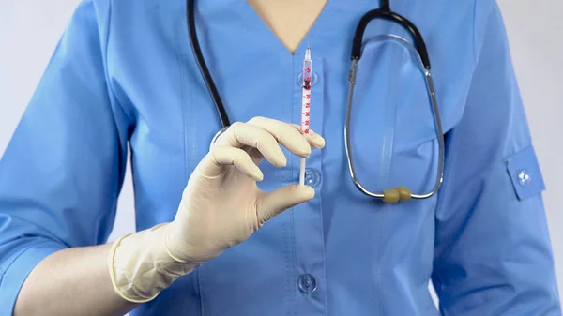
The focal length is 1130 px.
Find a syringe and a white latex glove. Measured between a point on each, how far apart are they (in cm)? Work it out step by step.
Syringe: at (305, 105), depth ≈ 91.4 cm
White latex glove: at (212, 207), depth ≈ 92.4 cm
Difference across the image ≈ 11.2 cm
Depth difference = 92.4 - 91.4 = 1.0 cm
Straight-line distance = √(difference across the image² + depth difference²) = √(11.2² + 1.0²) = 11.2 cm
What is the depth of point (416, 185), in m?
1.05
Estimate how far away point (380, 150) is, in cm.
102.9
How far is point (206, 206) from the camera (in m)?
0.92
